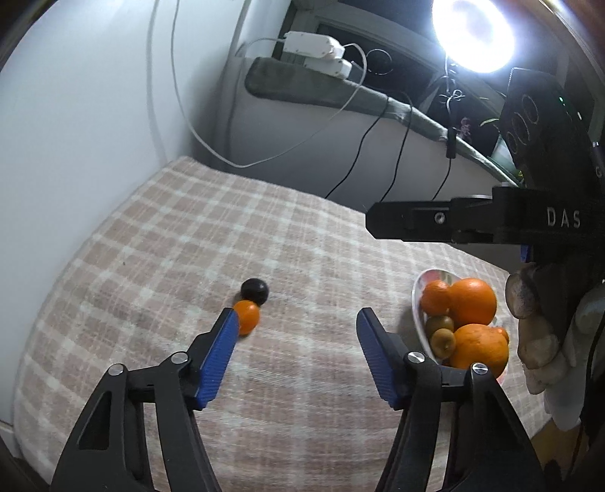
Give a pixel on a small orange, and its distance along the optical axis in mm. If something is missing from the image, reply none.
(247, 316), 173 mm
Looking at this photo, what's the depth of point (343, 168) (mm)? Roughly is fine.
467 mm
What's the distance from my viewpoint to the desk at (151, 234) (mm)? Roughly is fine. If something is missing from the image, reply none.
219 mm
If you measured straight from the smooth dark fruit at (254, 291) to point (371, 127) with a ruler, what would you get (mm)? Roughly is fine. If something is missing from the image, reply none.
390 mm
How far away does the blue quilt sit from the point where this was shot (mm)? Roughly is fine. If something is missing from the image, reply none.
none
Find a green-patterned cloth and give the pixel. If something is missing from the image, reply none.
none
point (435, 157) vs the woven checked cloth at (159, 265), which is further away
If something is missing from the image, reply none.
Point (435, 157)
